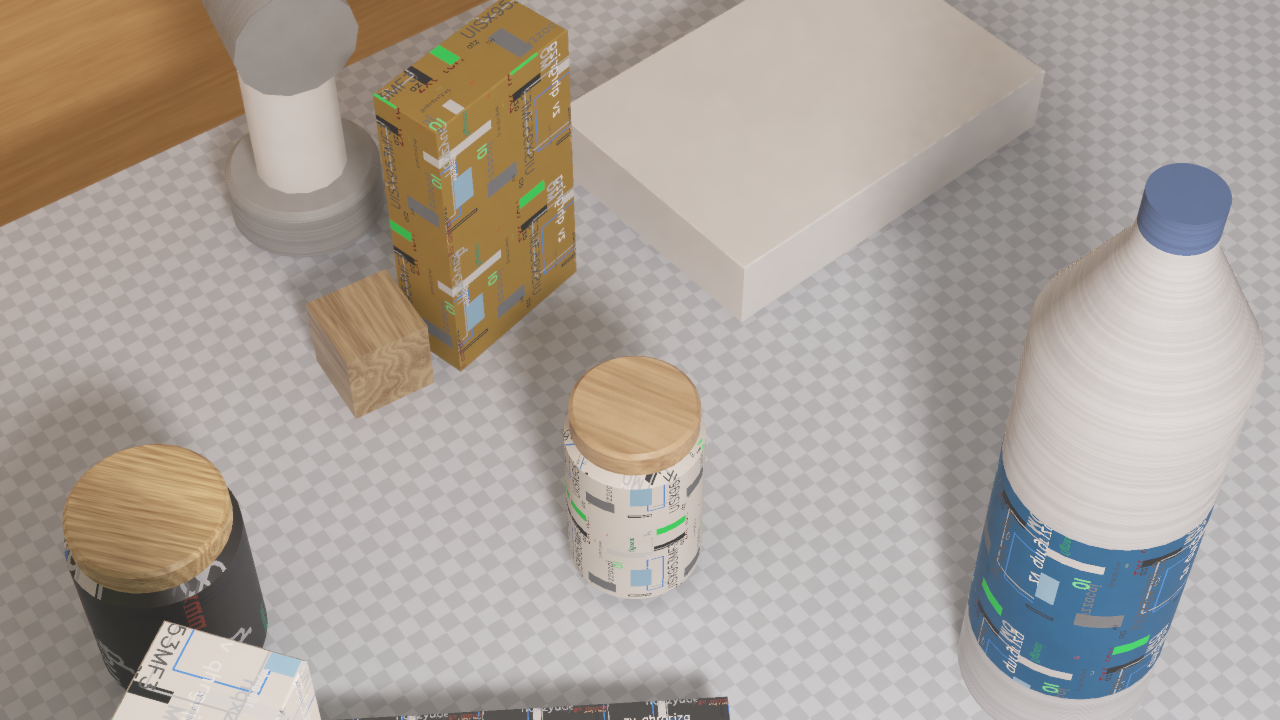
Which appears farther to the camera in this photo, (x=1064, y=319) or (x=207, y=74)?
(x=207, y=74)

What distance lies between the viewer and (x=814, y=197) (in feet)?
3.608

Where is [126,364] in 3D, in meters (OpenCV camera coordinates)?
(-0.266, 0.002, 1.084)

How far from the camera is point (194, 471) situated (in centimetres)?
91.0

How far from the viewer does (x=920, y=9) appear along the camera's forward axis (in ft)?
3.916

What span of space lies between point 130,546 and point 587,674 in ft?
0.716

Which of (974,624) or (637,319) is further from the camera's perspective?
(637,319)

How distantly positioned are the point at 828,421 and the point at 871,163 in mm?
149

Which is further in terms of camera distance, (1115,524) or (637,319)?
(637,319)

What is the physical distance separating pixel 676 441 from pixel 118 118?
2.181 ft

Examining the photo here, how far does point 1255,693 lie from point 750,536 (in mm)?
245

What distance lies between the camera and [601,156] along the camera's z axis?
1.127m

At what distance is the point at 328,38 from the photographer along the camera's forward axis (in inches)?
40.50

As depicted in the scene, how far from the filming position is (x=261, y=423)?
1060 millimetres

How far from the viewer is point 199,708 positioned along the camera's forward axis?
2.166ft

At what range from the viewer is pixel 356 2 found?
1489mm

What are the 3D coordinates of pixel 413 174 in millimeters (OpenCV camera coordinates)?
(-106, -87, 985)
